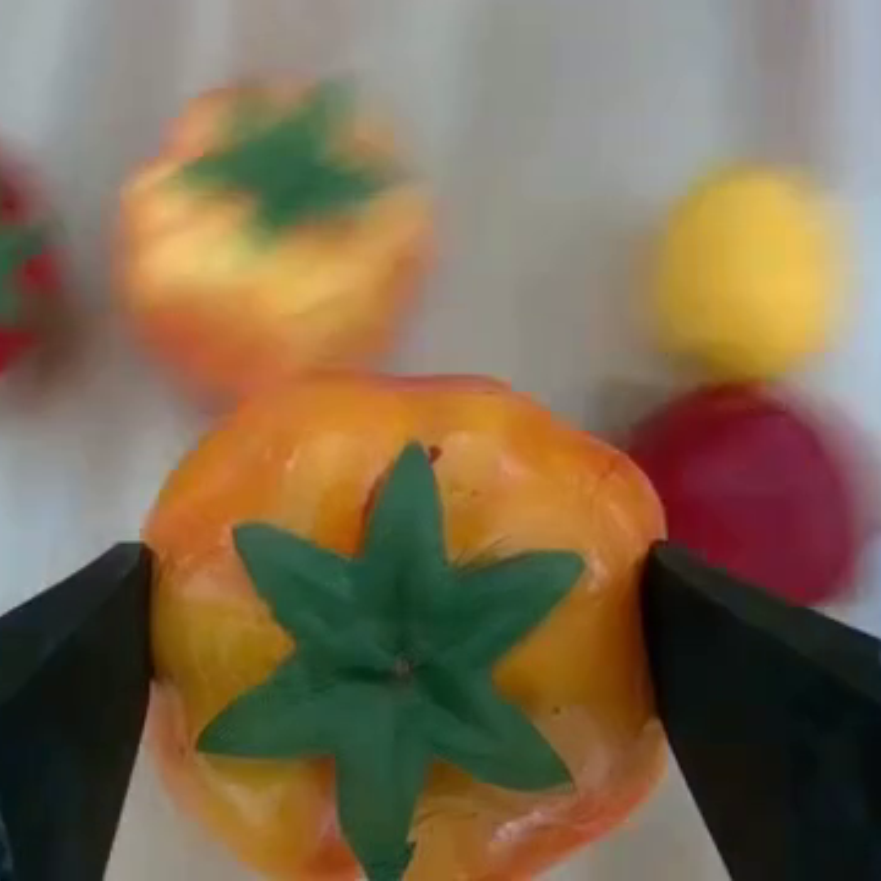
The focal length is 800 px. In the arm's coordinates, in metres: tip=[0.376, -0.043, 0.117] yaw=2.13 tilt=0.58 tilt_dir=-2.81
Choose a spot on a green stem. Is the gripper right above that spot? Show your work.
Green stem: pixel (405, 622)
Where the gripper would land: (396, 586)
Error right in the picture ≈ -0.003 m
Error up in the picture ≈ -0.005 m
Picture right, in the arm's axes = (cos(yaw), sin(yaw)) = (cos(2.13), sin(2.13)) = (-0.531, 0.848)
Picture up, in the arm's axes = (-sin(yaw), cos(yaw)) = (-0.848, -0.531)
Move = error right × picture right + error up × picture up = -0.003 × (-0.531, 0.848) + (-0.005) × (-0.848, -0.531) = (0.006, 0.000) m
Goal = tip + move = (0.376, -0.043) + (0.006, 0.000) = (0.382, -0.043) m
Distance to move = √(0.006² + 0.000²) = 0.006 m
Lined up (within 0.02 m)? 0.006 < 0.02, so yes
